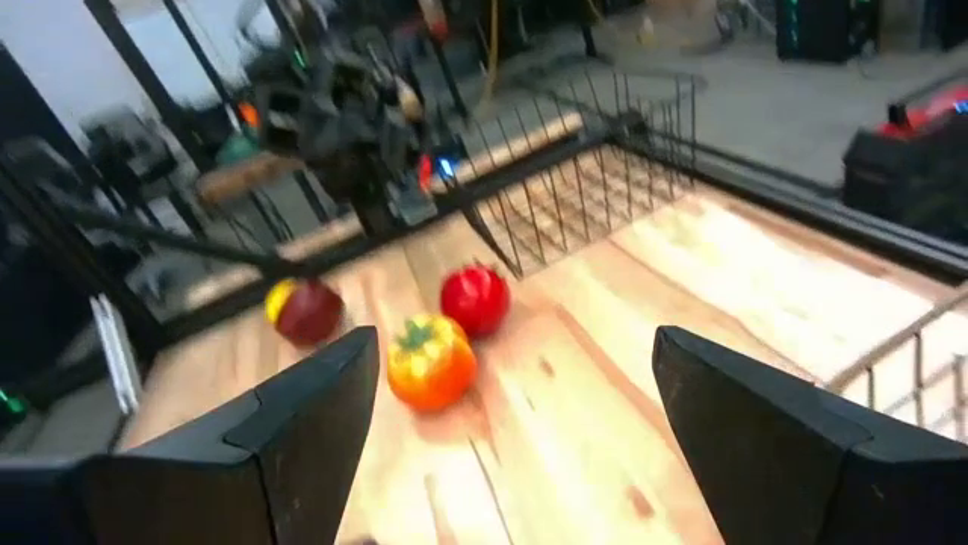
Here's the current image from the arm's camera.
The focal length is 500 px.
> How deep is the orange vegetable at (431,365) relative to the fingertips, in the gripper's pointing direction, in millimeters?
239mm
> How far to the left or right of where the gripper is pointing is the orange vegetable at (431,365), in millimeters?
51mm to the left
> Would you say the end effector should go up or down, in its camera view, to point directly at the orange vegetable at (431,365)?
down
